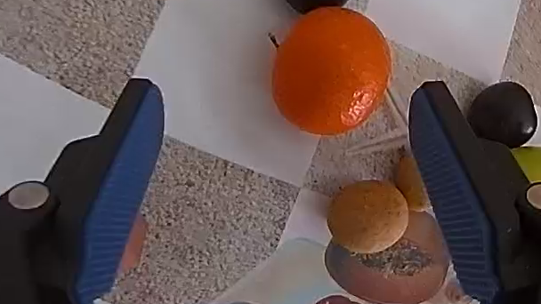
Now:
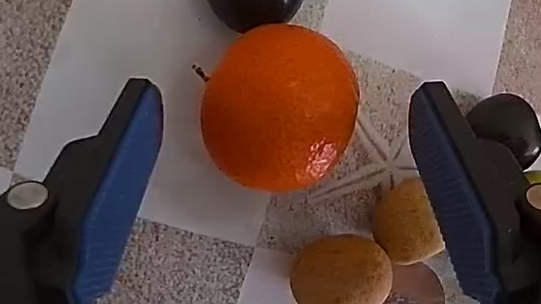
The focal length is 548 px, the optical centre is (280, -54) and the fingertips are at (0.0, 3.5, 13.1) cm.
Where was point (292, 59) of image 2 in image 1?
[342, 35]
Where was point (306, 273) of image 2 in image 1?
[341, 207]
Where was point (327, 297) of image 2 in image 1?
[357, 225]
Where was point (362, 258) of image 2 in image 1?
[386, 198]
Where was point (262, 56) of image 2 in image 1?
[320, 31]
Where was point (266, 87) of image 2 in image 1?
[321, 56]
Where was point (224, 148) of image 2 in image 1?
[290, 95]
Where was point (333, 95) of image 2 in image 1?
[371, 68]
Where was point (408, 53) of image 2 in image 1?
[433, 43]
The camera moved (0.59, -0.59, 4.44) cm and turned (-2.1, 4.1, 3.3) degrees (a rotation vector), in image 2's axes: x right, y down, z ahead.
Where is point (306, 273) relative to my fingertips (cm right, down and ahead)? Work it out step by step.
Same point in image 1: (341, 207)
Lens distortion: too large to triangulate
Estimated depth ≈ 12.1 cm
Right of the camera ≈ 0.7 cm
Down from the camera ≈ 8.3 cm
Offset = (right, down, depth) − fingertips = (0.7, 8.3, 12.1) − (0.0, 3.5, 13.1) = (0.7, 4.8, -1.0) cm
Between the fingers? no
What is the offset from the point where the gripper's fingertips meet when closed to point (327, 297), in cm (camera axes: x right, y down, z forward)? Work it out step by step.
Same point in image 1: (357, 225)
Lens distortion: too large to triangulate
Estimated depth ≈ 11.7 cm
Right of the camera ≈ 1.2 cm
Down from the camera ≈ 8.8 cm
Offset = (right, down, depth) − fingertips = (1.2, 8.8, 11.7) − (0.0, 3.5, 13.1) = (1.2, 5.3, -1.4) cm
Between the fingers? no
